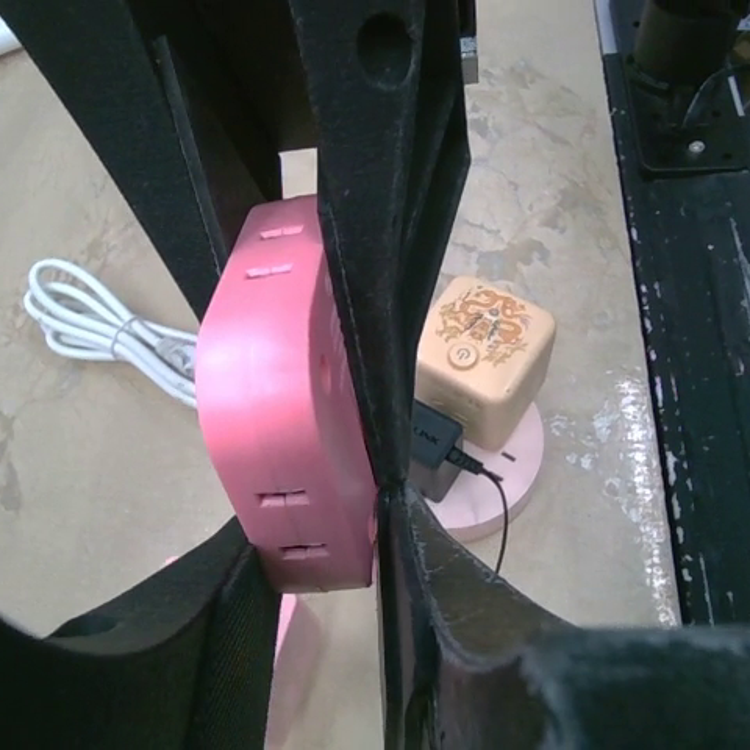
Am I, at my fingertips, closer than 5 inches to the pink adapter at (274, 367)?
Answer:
yes
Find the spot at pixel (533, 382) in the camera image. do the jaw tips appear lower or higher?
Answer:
In the camera image, the jaw tips appear lower than the spot at pixel (533, 382).
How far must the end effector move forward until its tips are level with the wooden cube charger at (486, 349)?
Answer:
Around 13 centimetres forward.
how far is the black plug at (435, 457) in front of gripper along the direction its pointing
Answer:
About 9 centimetres along the axis.
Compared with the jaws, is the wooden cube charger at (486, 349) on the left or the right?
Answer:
Looks like right.
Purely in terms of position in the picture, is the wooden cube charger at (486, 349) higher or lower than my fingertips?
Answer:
In the picture, the wooden cube charger at (486, 349) appears higher than the fingertips.
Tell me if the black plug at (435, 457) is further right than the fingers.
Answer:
yes
